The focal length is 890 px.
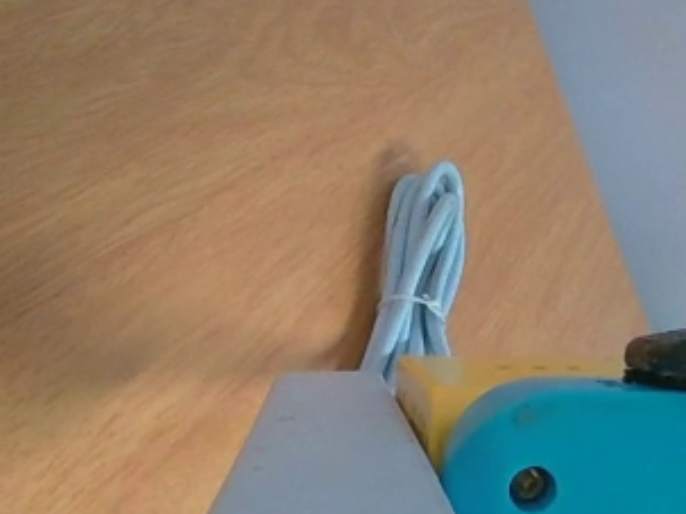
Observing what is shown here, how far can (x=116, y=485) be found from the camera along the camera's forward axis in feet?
0.835

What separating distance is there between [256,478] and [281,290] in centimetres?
23.9

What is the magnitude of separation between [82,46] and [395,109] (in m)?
0.195

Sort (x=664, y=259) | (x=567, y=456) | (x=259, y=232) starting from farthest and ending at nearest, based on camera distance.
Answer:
(x=664, y=259) → (x=259, y=232) → (x=567, y=456)

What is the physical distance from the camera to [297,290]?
1.147ft

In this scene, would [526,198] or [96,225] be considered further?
[526,198]

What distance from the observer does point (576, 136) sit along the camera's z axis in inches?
26.36

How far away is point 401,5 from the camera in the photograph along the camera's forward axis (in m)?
0.487

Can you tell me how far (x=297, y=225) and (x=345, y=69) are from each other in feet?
0.320

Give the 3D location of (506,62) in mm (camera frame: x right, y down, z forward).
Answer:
(104, -124, 589)

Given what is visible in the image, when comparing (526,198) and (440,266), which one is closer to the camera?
(440,266)

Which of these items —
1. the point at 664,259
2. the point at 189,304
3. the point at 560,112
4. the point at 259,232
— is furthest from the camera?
the point at 664,259

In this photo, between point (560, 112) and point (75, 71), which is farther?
point (560, 112)

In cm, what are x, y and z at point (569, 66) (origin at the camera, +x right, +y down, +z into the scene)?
(17.5, -14.6, 70.9)

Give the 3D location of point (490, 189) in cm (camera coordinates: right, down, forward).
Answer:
(8.4, -3.8, 52.1)

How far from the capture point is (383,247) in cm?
41.0

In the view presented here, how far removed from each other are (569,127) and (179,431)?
1.516 feet

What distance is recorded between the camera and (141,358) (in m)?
0.276

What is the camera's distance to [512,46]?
607 millimetres

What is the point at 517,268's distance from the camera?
0.525m

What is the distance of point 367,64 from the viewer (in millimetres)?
441

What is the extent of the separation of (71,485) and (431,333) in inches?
7.62
